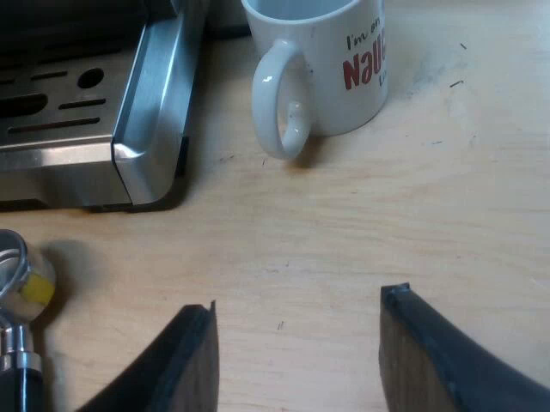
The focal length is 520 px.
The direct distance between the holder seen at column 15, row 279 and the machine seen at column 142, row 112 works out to 12.3 cm.
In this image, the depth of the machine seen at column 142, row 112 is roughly 33.2 cm.
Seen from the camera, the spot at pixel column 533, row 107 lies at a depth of 33.6 cm.
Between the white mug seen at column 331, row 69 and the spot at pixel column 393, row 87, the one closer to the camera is the white mug seen at column 331, row 69.
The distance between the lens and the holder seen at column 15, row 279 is 29.6 cm.
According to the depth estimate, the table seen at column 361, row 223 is 31.7 cm from the camera.
